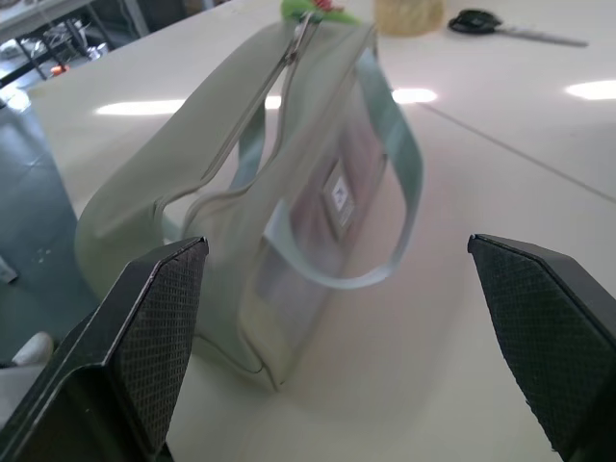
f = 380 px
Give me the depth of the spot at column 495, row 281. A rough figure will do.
9 cm
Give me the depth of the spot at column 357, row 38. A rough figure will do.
26 cm
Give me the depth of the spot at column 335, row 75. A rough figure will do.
24 cm
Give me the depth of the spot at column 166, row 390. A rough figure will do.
7 cm
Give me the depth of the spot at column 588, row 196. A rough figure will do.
32 cm
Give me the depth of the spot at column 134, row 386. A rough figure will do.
6 cm
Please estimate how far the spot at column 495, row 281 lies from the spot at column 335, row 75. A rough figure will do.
18 cm
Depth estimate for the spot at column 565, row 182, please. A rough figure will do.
34 cm
